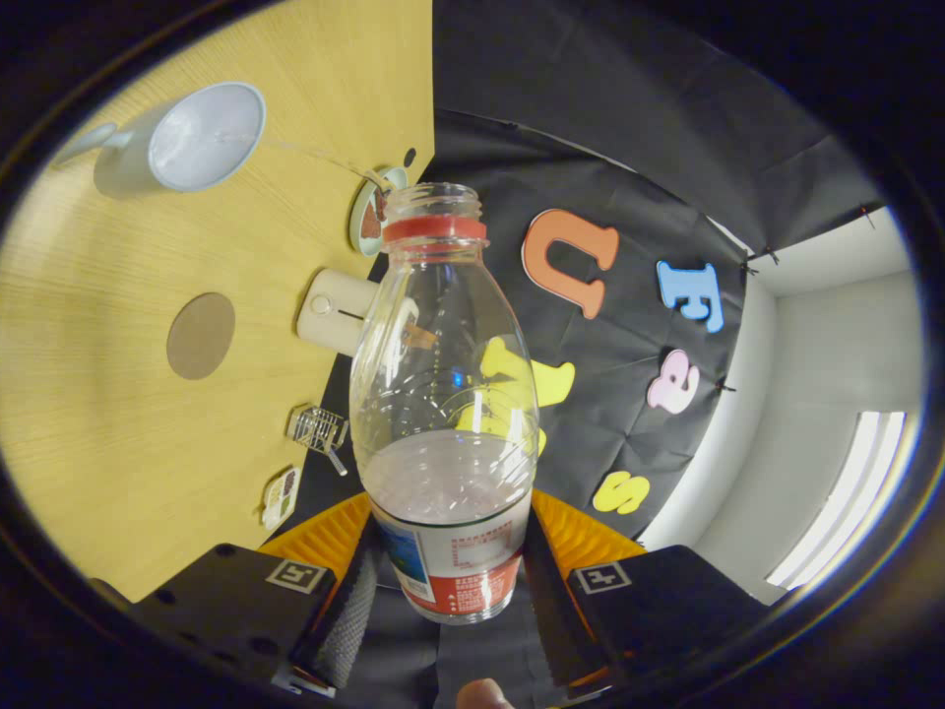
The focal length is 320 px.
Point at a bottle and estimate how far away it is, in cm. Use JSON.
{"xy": [445, 412], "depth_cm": 8.9}
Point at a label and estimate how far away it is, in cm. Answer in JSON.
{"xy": [454, 562], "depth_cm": 9.4}
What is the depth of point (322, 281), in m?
0.46
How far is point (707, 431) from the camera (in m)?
1.04
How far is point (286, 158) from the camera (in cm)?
24.8
